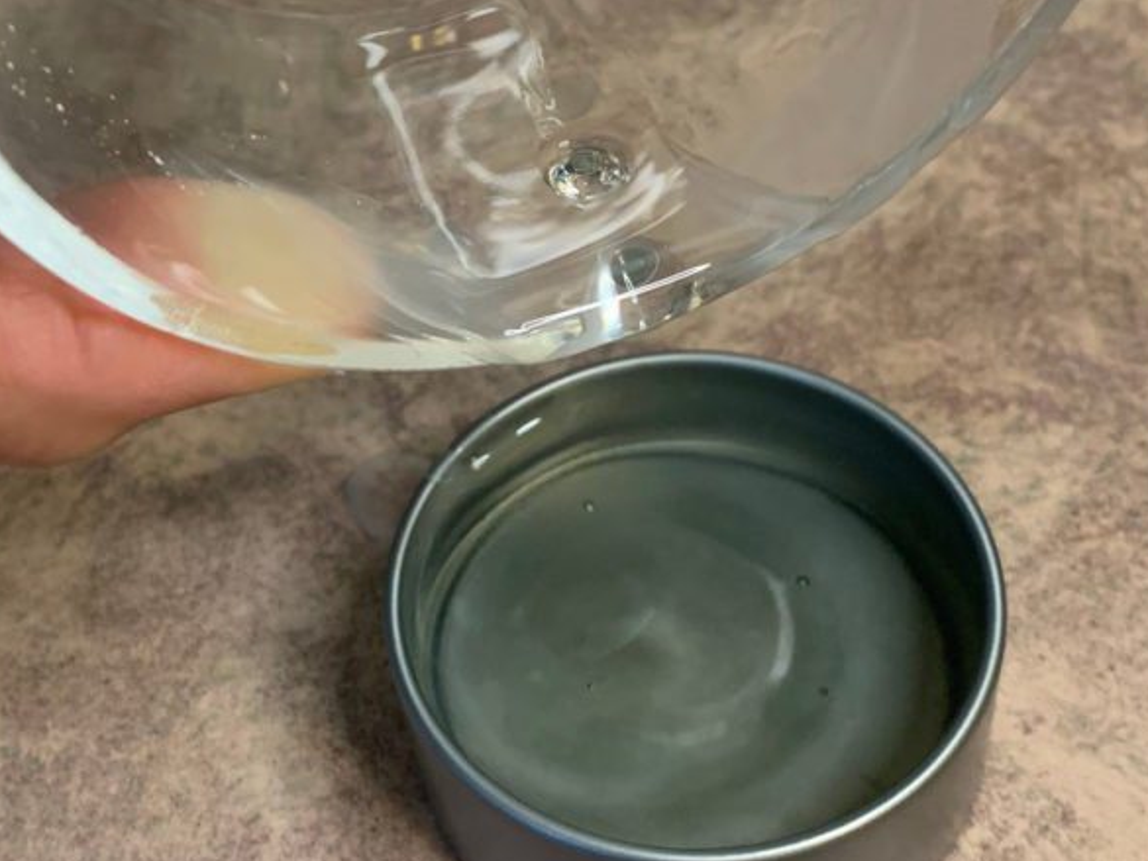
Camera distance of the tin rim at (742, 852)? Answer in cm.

32.0

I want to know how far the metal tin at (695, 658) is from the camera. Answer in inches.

14.2

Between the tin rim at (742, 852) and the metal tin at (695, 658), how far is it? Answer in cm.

4.4

